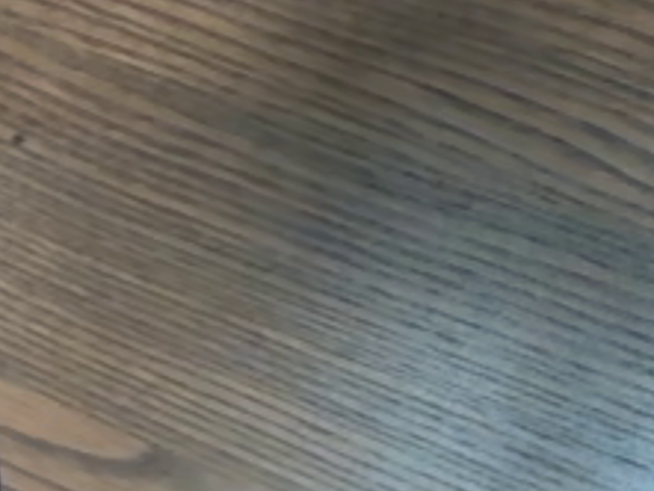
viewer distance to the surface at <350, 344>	209 mm
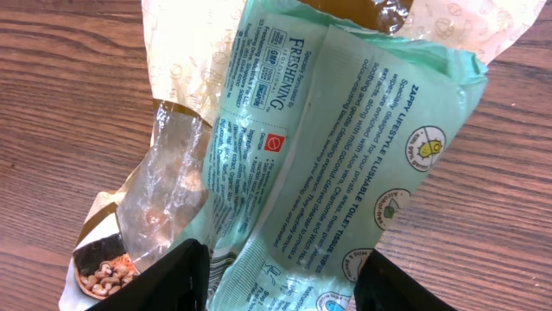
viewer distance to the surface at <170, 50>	127 mm
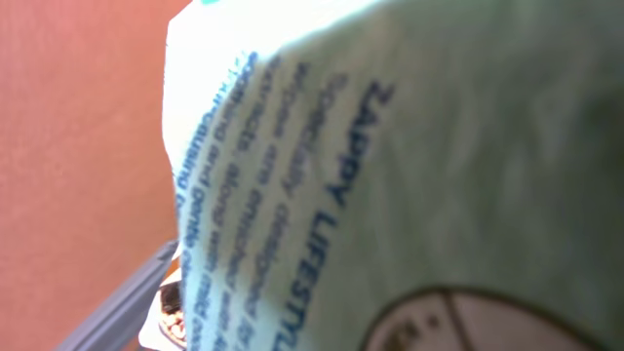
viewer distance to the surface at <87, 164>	348 mm
